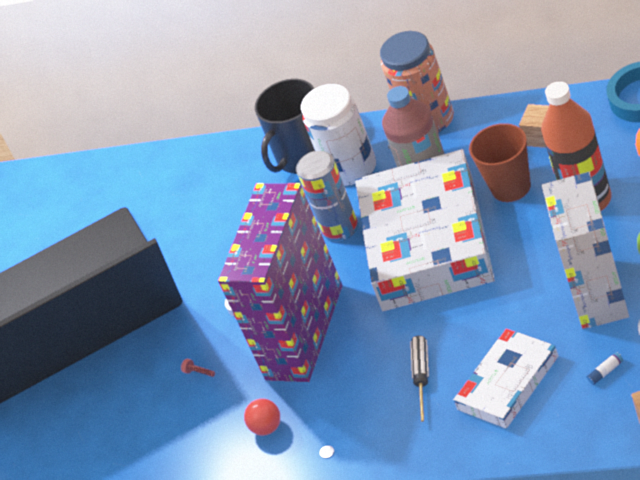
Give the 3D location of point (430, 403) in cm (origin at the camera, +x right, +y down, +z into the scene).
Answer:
(14.1, 20.8, 264.8)

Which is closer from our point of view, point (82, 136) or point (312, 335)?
point (312, 335)

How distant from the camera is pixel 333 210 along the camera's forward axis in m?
2.848

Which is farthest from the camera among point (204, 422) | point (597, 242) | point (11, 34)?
point (11, 34)

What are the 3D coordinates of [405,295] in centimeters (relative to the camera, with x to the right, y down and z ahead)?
(11.4, 7.4, 276.3)

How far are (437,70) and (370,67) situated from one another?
31.0 cm

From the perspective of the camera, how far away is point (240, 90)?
3292mm

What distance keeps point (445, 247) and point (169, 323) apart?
16.19 inches

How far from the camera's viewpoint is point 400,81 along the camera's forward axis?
2.911 metres

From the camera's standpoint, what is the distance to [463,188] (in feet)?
9.233

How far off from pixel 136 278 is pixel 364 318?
0.309m

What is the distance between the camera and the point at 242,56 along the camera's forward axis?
10.623 ft

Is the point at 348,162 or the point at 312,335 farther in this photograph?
the point at 348,162

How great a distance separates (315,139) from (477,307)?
35.8cm

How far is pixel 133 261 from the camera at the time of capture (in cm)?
270.7

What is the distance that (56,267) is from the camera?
9.866 ft

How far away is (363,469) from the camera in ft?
8.549

